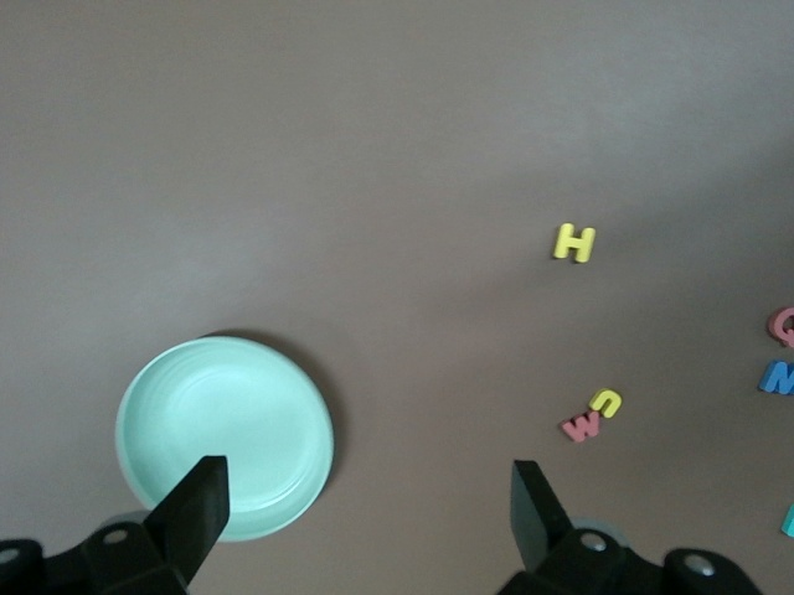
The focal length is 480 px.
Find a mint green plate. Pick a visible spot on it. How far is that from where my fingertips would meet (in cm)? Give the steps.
Where the fingertips would meet: pixel (370, 484), depth: about 16.4 cm
Mint green plate: pixel (216, 396), depth: about 45.8 cm
Forward = object depth - fingertip depth = 45.8 - 16.4 = 29.4 cm
Right of the fingertips: about -16.6 cm
Down from the fingertips: about 2.7 cm
Distance = sqrt(forward^2 + right^2 + down^2) = sqrt(29.4^2 + (-16.6)^2 + 2.7^2) = 33.9 cm
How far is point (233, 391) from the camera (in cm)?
45.7
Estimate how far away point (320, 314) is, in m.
0.451
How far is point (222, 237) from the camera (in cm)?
43.9
